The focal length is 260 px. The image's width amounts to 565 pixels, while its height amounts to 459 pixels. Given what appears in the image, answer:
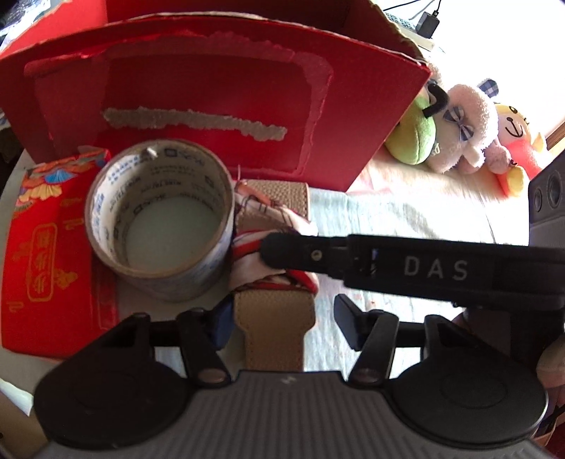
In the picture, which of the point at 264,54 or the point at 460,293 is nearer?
the point at 460,293

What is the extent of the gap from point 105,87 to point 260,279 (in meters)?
0.146

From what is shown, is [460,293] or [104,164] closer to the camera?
[460,293]

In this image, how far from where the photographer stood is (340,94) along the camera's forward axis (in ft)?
0.424

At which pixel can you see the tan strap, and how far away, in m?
(274,311), 0.139 m

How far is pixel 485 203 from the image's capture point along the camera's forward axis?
0.281 meters

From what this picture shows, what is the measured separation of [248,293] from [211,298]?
0.038m

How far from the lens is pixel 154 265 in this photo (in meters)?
0.163

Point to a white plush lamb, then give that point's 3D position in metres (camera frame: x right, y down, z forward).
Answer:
[466,124], at (0.198, -0.125, 0.228)

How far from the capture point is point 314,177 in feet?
0.664

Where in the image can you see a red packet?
[46,254]

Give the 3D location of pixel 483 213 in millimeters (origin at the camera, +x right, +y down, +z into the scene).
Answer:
(248, -28, 271)

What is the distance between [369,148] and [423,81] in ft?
0.213

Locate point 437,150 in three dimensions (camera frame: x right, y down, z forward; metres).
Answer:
(0.158, -0.091, 0.241)

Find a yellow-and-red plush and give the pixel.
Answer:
[516,141]

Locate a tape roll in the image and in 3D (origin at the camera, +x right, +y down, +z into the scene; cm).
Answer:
[161, 219], at (-9.5, -1.1, 17.7)

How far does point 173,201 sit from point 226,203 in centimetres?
7.9

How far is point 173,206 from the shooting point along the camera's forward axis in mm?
183

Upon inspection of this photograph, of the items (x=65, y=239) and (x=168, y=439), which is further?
(x=65, y=239)

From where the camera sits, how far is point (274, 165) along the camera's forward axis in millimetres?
187

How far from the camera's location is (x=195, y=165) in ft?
0.490

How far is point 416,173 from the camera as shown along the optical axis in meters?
0.261

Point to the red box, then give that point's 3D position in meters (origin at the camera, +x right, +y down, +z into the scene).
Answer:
(212, 106), at (-0.045, -0.074, 0.134)
